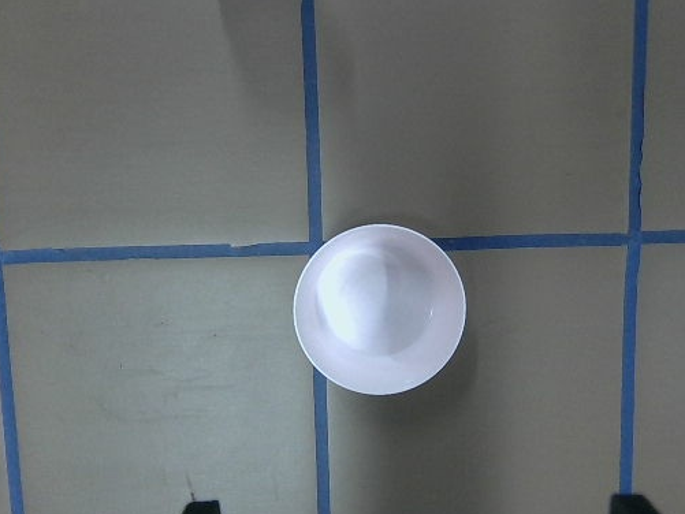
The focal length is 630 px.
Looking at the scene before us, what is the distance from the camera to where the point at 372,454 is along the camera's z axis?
489mm

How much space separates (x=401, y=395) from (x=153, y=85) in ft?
0.968

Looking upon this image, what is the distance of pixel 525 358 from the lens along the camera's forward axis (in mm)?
480

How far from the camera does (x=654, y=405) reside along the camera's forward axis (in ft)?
1.580

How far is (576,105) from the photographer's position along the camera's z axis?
1.518ft

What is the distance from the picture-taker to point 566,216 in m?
0.470

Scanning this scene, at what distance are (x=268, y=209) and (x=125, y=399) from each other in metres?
0.184

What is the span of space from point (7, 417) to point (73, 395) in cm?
5.5

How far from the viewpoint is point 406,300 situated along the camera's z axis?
475 millimetres

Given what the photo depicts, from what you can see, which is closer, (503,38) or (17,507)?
(503,38)

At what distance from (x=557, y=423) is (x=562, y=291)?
10.4 centimetres

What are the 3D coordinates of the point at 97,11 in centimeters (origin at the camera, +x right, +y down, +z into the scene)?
(-17.5, -17.5, 46.4)

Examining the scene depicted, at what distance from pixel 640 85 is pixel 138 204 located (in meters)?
0.379

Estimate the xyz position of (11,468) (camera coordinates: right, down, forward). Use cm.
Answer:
(-25.8, 16.5, 49.6)

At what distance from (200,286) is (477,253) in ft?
0.691

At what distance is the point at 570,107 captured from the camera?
1.519 ft

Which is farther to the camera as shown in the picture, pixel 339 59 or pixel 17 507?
pixel 17 507

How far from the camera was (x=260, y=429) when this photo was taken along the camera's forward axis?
48.9cm

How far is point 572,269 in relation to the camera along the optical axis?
0.473 meters

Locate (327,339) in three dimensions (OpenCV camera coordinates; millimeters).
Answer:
(-11, 62, 473)
